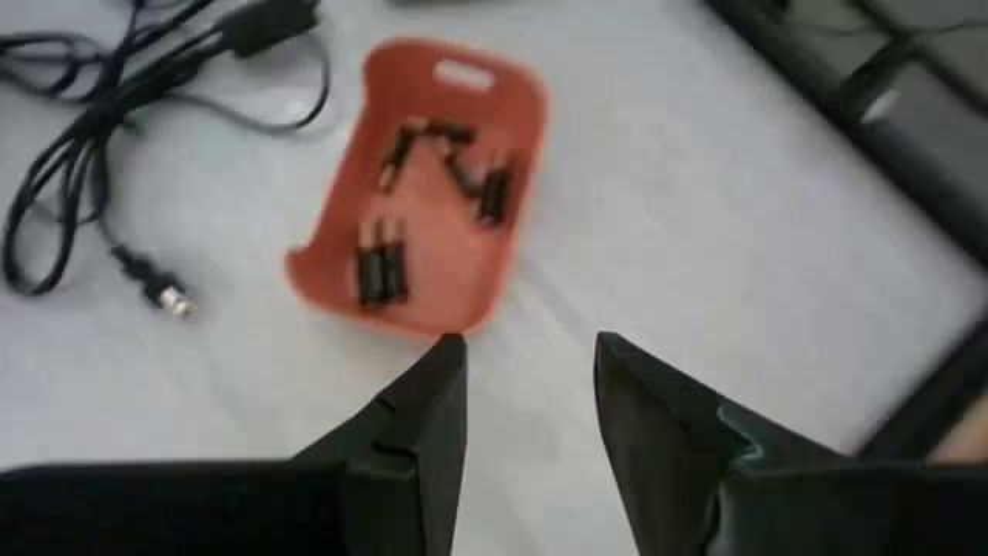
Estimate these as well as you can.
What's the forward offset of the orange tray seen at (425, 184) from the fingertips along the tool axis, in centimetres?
21.5 centimetres from the fingertips.
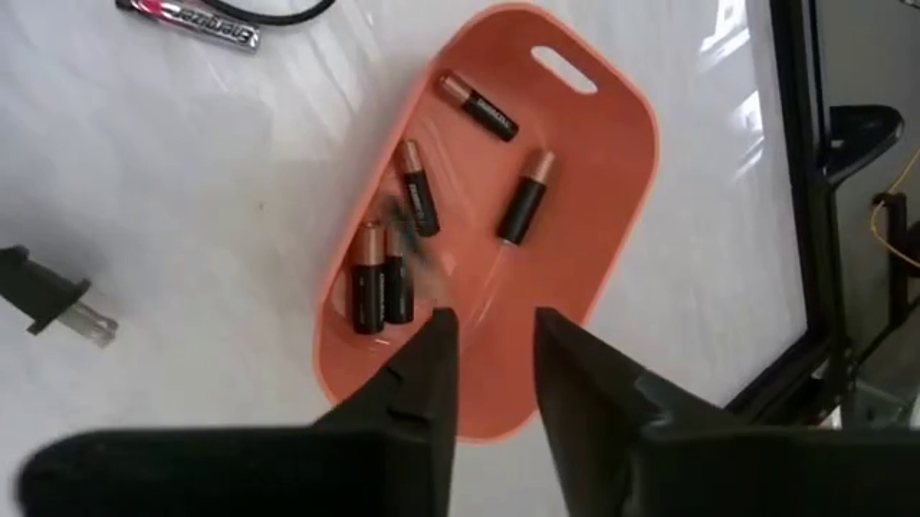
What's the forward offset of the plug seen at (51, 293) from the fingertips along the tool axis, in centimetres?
4.3 centimetres from the fingertips.
